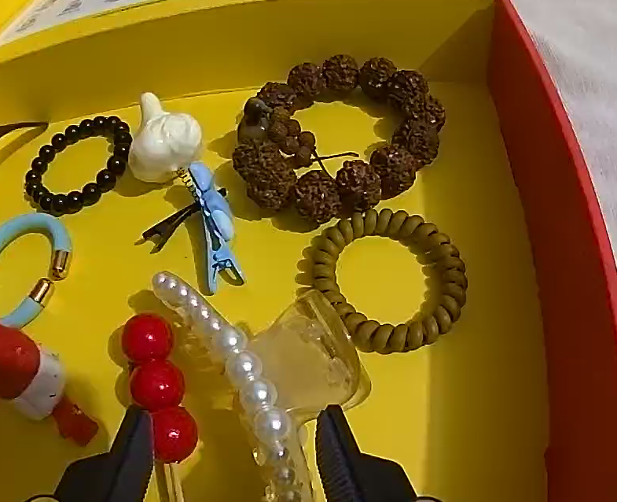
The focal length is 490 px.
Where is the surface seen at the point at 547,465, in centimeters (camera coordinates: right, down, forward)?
(8.2, 6.7, 13.6)

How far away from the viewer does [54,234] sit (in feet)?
0.677

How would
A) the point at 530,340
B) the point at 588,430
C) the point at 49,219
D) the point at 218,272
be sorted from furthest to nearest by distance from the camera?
the point at 49,219 → the point at 218,272 → the point at 530,340 → the point at 588,430

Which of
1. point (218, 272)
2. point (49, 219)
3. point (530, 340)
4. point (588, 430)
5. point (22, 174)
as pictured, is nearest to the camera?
point (588, 430)

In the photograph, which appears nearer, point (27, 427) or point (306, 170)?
point (27, 427)

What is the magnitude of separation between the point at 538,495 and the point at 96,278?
0.194 meters

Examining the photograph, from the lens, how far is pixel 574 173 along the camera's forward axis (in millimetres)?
135

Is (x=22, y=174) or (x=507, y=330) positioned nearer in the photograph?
(x=507, y=330)

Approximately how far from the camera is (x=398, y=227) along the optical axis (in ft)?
0.603

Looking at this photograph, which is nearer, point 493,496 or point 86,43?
point 493,496

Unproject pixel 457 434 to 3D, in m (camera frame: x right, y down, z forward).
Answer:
(0.050, 0.058, 0.146)

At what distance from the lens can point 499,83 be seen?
21.2 centimetres

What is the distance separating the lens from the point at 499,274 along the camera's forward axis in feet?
0.574

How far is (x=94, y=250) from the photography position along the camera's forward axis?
207mm

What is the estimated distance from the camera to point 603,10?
25.5 centimetres

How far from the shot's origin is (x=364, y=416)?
0.503 ft

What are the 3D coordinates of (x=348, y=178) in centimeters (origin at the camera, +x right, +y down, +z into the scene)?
(1.5, -2.7, 18.3)

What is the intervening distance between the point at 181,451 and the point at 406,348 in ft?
0.268

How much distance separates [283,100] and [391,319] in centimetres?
11.3

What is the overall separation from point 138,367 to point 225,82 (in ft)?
0.531

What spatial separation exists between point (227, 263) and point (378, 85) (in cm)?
11.2

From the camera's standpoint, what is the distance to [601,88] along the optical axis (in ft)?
0.736

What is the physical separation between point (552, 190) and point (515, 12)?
0.086m
